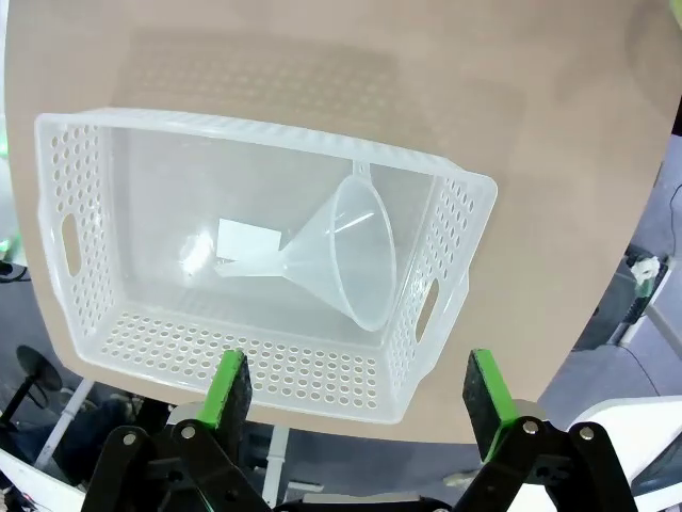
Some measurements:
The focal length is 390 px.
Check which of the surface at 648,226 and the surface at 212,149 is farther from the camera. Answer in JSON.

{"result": "surface at 648,226"}

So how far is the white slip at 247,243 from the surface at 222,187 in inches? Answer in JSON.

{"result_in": 2.0}

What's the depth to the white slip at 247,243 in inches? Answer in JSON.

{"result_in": 11.9}

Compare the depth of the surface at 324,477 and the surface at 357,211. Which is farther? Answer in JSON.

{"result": "surface at 324,477"}

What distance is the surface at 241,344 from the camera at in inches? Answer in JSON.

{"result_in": 13.0}

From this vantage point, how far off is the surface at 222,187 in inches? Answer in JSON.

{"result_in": 11.0}

